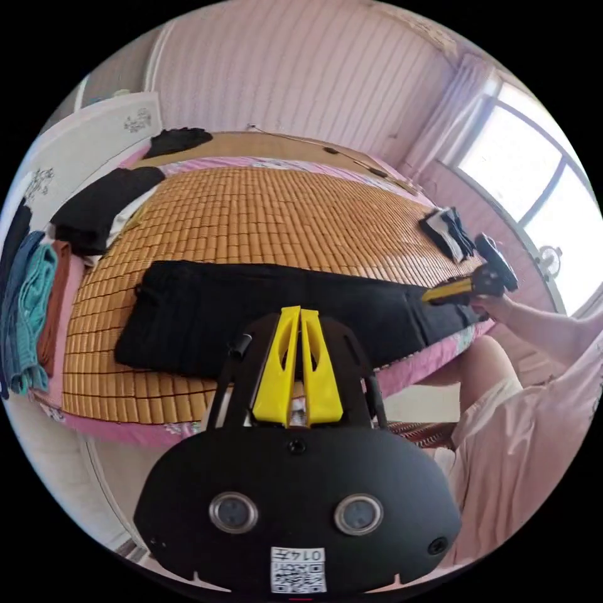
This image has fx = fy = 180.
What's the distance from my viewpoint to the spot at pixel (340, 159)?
Approximately 101.5 cm

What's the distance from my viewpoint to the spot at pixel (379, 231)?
Approximately 58.0 cm

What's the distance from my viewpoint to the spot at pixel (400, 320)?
Approximately 38.1 cm

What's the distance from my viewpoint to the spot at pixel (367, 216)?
Approximately 61.1 cm

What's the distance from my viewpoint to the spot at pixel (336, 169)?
Approximately 85.5 cm

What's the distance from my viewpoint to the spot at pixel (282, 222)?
Approximately 46.4 cm

